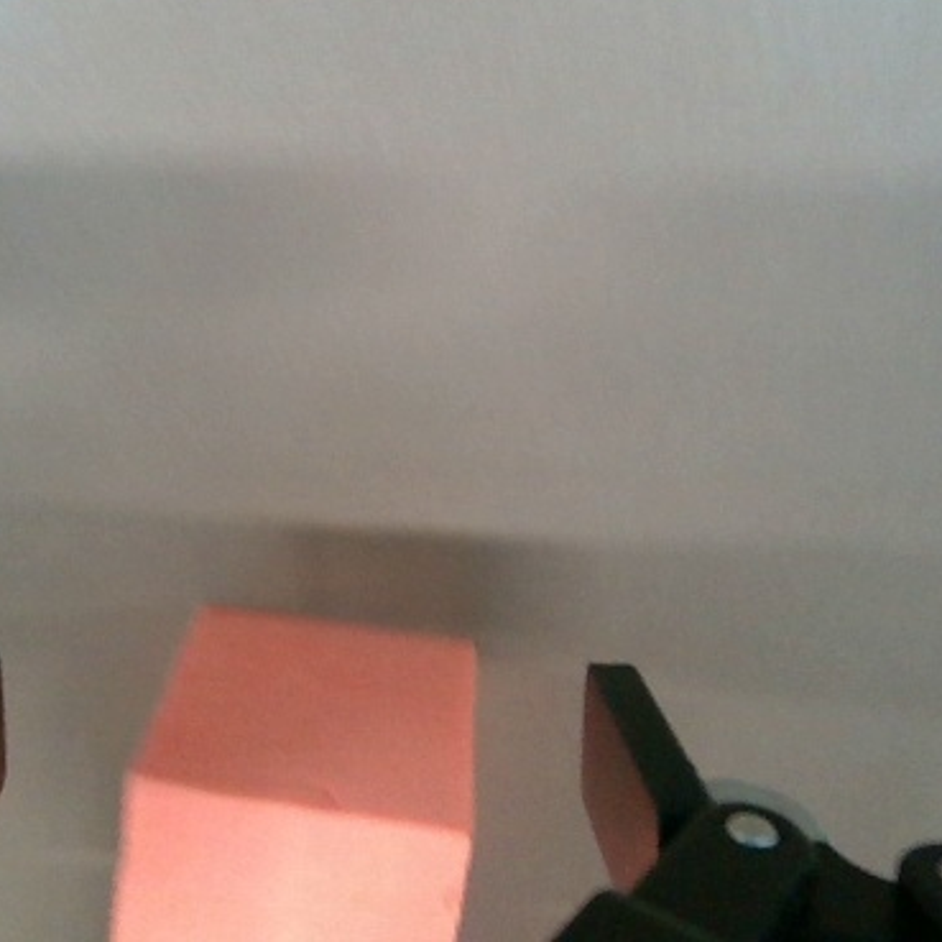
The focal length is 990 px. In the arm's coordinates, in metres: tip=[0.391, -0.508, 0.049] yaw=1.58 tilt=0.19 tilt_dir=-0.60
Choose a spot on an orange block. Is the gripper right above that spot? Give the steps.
Orange block: pixel (299, 787)
Spot straight below the gripper: (337, 562)
Gap right in the picture ≈ 0.000 m
Gap up in the picture ≈ -0.019 m
Picture right, in the arm's axes = (cos(yaw), sin(yaw)) = (cos(1.58), sin(1.58)) = (-0.009, 1.000)
Picture up, in the arm's axes = (-sin(yaw), cos(yaw)) = (-1.000, -0.009)
Move = gap right × picture right + gap up × picture up = 0.000 × (-0.009, 1.000) + (-0.019) × (-1.000, -0.009) = (0.019, 0.000) m
New position = tip + move = (0.391, -0.508) + (0.019, 0.000) = (0.410, -0.508) m
Distance to move = √(0.019² + 0.000²) = 0.019 m
Lined up (within 0.02 m)? 0.019 < 0.02, so yes
